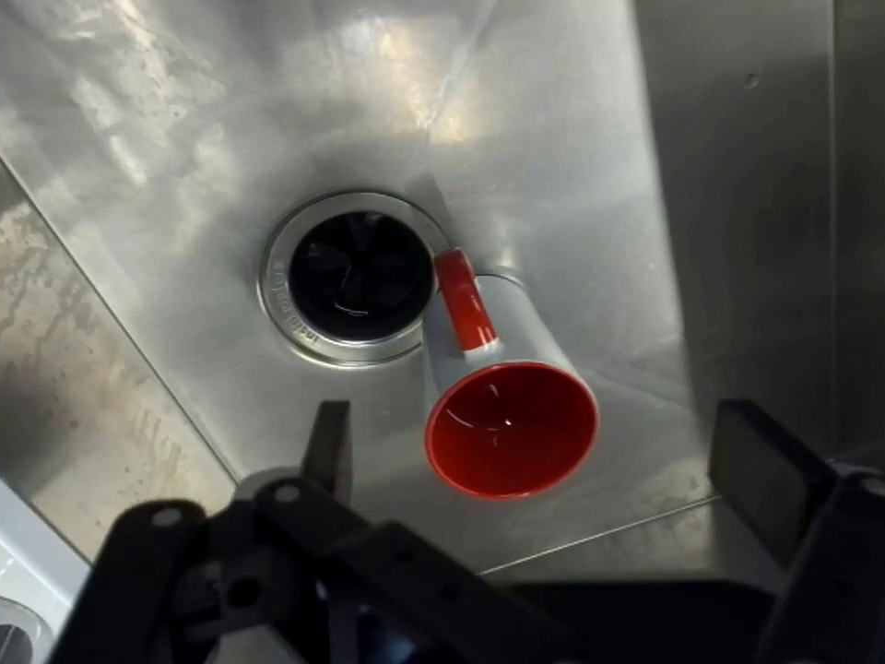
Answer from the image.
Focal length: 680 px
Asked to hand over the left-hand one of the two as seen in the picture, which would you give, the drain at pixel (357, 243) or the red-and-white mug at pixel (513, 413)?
The drain.
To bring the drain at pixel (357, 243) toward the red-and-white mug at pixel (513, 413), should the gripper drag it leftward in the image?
No.
